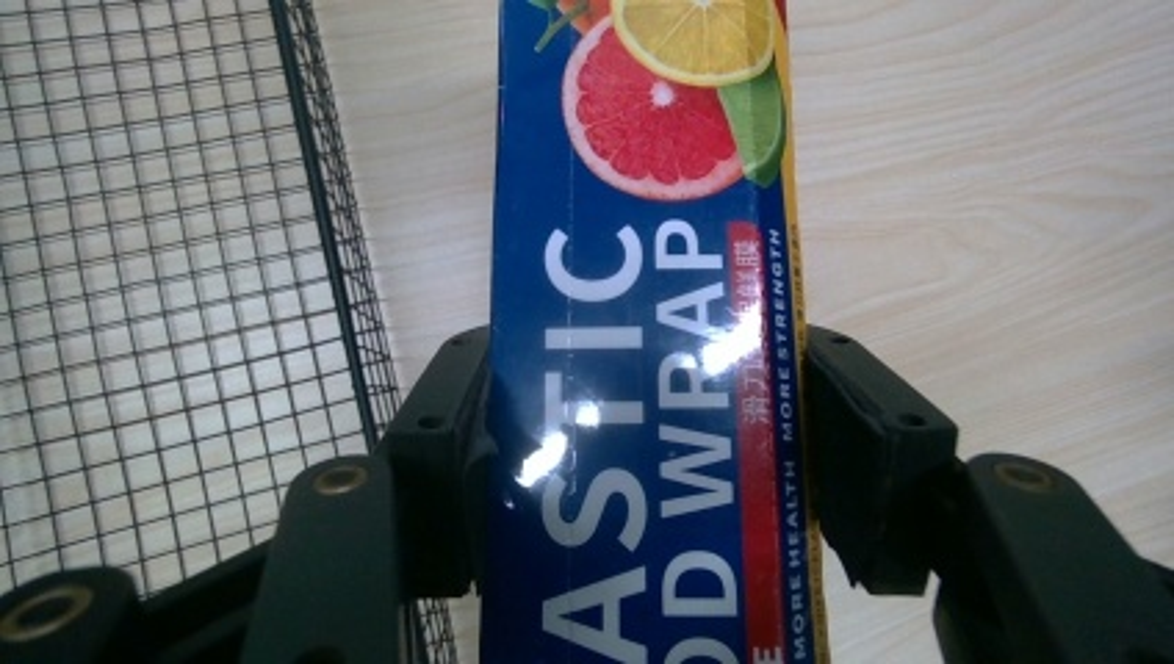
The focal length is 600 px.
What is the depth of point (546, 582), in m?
0.070
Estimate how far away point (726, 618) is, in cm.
6.9
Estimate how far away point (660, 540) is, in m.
0.071
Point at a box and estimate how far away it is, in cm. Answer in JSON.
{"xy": [654, 557], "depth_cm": 7.0}
